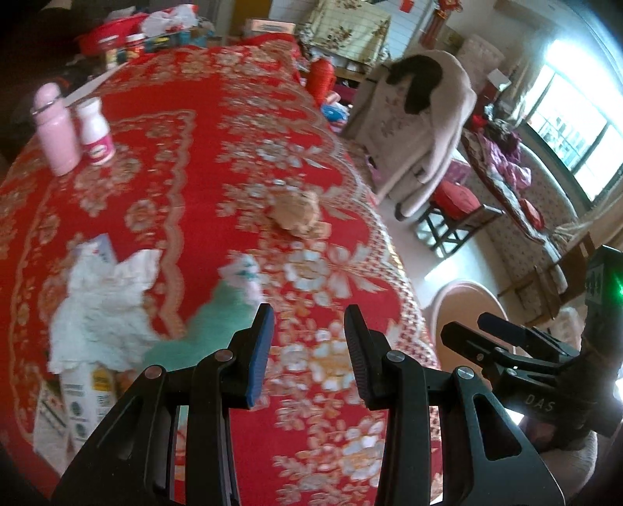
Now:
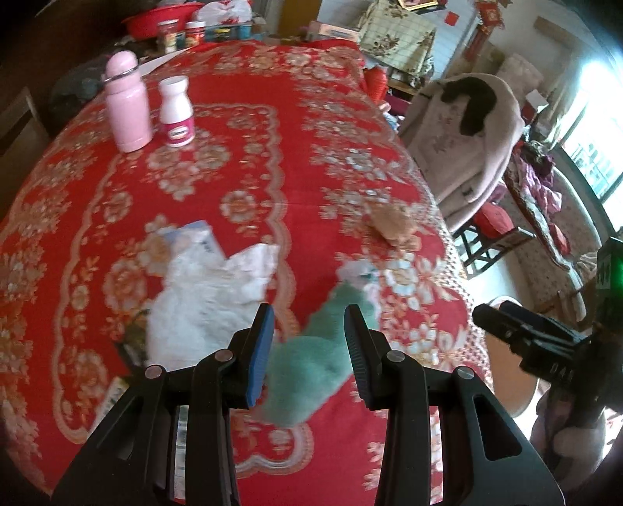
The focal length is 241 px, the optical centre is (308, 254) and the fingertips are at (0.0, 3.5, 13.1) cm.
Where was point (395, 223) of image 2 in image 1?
[292, 211]
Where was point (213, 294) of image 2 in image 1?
[99, 301]
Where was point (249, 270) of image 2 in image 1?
[132, 277]
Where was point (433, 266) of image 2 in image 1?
[352, 254]
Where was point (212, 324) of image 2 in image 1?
[100, 329]
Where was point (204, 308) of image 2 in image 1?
[91, 314]
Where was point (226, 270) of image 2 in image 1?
[114, 278]
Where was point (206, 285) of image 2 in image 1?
[94, 294]
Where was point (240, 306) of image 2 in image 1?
[124, 312]
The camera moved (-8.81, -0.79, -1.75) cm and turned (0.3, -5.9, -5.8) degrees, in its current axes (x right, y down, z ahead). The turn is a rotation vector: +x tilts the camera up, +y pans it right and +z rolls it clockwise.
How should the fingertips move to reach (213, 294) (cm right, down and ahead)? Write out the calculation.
In image 1: (99, 301)
Lens distortion: too large to triangulate
Depth ≈ 17.6 cm
Right of the camera ≈ -7.4 cm
Down from the camera ≈ 3.1 cm
From the fingertips = (right, down, depth) - fingertips = (-7.4, 3.1, 17.6) - (0.0, 3.5, 13.1) = (-7.4, -0.4, 4.5) cm
Between the fingers? no
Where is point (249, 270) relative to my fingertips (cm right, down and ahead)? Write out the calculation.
In image 1: (132, 277)
Lens distortion: too large to triangulate
Depth ≈ 20.0 cm
Right of the camera = (x - centre x) × depth / focal length = (249 - 308) × 20.0 / 241 = -4.9 cm
Down from the camera = (y - centre y) × depth / focal length = (270 - 254) × 20.0 / 241 = 1.3 cm
From the fingertips = (right, down, depth) - fingertips = (-4.9, 1.3, 20.0) - (0.0, 3.5, 13.1) = (-4.9, -2.2, 6.9) cm
Between the fingers? no
